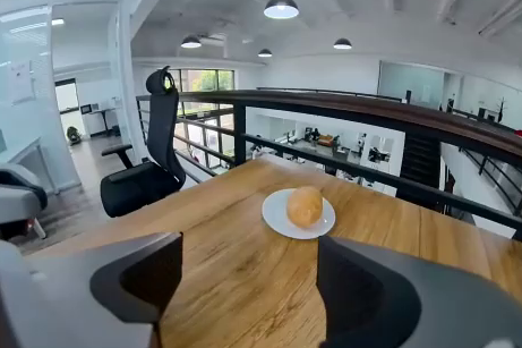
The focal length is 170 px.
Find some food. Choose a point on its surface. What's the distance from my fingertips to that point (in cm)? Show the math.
Where the fingertips would meet: at (238, 232), depth ≈ 10.7 cm
Food: at (306, 204), depth ≈ 30.4 cm
Forward = object depth - fingertip depth = 30.4 - 10.7 = 19.7 cm
Right of the fingertips ≈ 11.4 cm
Down from the fingertips ≈ 4.5 cm
Straight-line distance = √(forward² + right² + down²) = √(19.7² + 11.4² + 4.5²) = 23.2 cm
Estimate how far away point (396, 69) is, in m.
4.040
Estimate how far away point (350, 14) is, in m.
3.918
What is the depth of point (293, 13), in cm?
208.0
